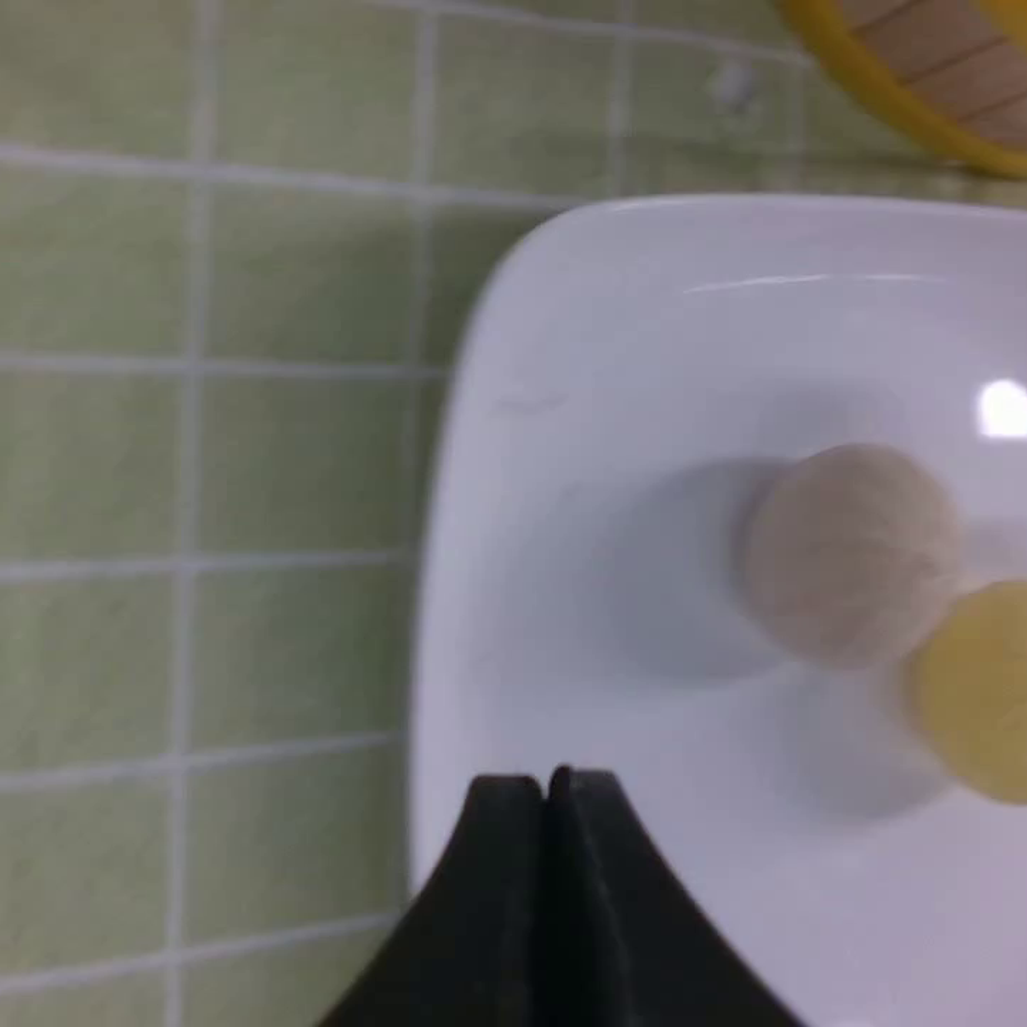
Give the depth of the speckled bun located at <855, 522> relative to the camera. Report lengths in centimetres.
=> Approximately 28.8 cm.
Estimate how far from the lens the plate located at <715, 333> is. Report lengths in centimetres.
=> Around 30.6 cm.
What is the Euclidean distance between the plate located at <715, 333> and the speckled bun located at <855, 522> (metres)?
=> 0.056 m or so.
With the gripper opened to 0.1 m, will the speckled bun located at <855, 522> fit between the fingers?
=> Yes.
